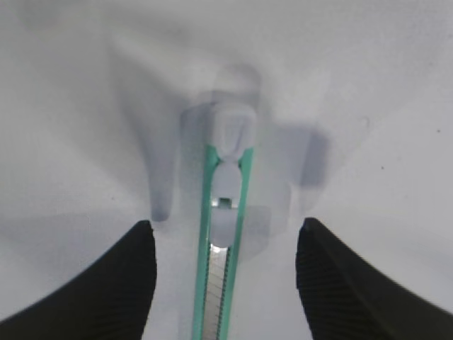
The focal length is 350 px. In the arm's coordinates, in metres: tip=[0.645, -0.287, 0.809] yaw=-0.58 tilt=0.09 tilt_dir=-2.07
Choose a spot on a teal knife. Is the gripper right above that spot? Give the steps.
Teal knife: at (225, 212)
Going straight down, the gripper lands at: (224, 229)
Offset right in the image ≈ 0.000 m
Offset up in the image ≈ 0.009 m
Image right, in the arm's axes = (cos(yaw), sin(yaw)) = (cos(-0.58), sin(-0.58)) = (0.836, -0.548)
Image up, in the arm's axes = (-sin(yaw), cos(yaw)) = (0.548, 0.836)
Move = offset right · image right + offset up · image up = 0.000 · (0.836, -0.548) + 0.009 · (0.548, 0.836) = (0.005, 0.008) m
New position = tip + move = (0.645, -0.287) + (0.005, 0.008) = (0.650, -0.279) m
Length of the move = √(0.005² + 0.008²) = 0.009 m
Lined up (within 0.02 m)? 0.009 < 0.02, so yes
